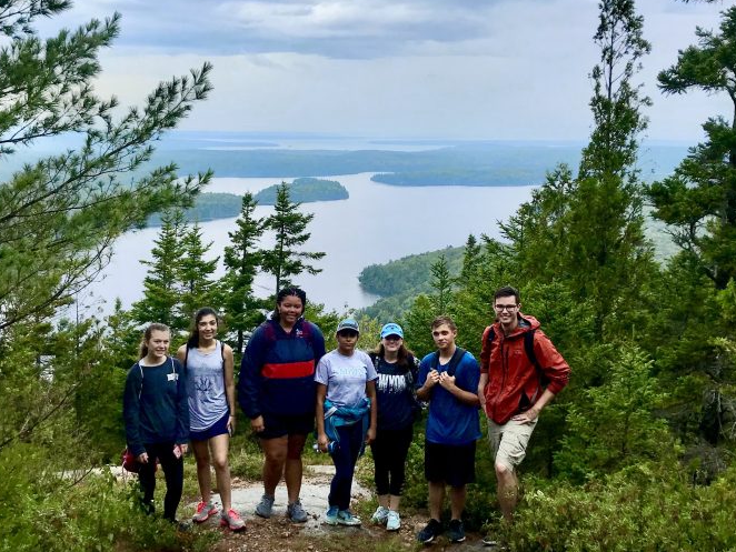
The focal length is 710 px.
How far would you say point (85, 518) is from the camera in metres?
6.08

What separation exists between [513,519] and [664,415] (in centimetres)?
1366

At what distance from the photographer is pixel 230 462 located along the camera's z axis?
11638mm

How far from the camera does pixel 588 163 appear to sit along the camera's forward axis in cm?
1017

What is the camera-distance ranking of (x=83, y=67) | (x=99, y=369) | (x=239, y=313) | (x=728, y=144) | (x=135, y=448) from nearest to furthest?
(x=135, y=448)
(x=83, y=67)
(x=99, y=369)
(x=728, y=144)
(x=239, y=313)

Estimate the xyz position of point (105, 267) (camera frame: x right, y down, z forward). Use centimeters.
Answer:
(-269, -9, 728)

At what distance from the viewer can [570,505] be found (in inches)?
231

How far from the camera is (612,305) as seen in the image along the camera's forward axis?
357 inches

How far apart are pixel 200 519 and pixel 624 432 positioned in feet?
14.0

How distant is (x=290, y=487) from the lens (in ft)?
24.2

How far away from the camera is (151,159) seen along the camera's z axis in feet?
26.1

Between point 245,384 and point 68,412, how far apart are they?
11.4ft

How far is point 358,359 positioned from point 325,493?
3.36m

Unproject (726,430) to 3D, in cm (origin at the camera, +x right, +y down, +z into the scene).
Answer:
(844, 364, 1663)

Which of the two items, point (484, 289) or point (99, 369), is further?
point (99, 369)

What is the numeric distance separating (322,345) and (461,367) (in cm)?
141

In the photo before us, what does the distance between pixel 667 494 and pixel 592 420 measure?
121cm

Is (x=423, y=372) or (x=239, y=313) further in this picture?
(x=239, y=313)

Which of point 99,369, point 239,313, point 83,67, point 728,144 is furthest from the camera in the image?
point 239,313

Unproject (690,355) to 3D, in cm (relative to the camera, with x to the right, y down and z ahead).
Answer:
(806, 200, 1762)

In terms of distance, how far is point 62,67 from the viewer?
294 inches

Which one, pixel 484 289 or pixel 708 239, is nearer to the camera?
pixel 484 289

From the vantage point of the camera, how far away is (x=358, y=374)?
6.75 meters
